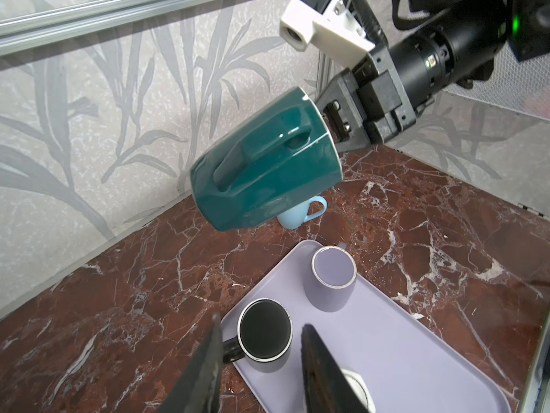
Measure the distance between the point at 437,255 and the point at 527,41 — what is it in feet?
1.38

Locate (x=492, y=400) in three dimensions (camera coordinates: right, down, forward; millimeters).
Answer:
(316, 265, 357)

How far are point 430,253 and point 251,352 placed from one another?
42.4 cm

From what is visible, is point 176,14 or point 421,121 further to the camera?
point 421,121

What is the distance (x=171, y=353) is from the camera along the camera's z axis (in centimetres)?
39.6

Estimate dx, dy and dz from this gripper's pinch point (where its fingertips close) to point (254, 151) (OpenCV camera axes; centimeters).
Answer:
(-0.8, -8.2, 4.9)

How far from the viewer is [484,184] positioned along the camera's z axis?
0.68 meters

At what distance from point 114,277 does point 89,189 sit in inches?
7.30

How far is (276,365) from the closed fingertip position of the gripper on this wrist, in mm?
303

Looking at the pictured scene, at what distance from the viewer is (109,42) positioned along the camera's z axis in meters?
0.39

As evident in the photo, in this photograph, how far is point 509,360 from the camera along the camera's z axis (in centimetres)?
39.3

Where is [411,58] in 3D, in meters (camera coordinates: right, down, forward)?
(0.114, -0.117, 0.202)

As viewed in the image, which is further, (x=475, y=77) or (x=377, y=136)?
(x=475, y=77)

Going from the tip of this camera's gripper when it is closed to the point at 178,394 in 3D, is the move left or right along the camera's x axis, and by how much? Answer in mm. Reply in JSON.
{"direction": "left", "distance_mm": 20}

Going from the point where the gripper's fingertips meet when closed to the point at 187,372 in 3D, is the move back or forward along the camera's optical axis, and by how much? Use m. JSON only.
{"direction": "back", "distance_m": 0.028}

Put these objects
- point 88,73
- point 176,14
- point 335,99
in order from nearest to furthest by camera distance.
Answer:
point 335,99, point 88,73, point 176,14

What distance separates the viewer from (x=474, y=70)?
0.720 ft

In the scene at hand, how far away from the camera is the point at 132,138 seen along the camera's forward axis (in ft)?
1.61

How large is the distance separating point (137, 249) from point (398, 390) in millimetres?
563

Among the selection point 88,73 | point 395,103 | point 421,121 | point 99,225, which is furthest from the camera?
point 421,121

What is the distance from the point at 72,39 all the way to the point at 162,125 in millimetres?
199

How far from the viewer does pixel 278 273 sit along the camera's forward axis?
0.48 meters

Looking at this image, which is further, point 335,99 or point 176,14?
point 176,14

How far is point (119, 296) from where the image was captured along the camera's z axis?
0.46 metres

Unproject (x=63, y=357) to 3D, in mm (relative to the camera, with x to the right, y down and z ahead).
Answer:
(-379, 252, 391)

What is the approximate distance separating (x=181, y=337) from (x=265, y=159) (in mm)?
395

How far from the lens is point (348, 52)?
212mm
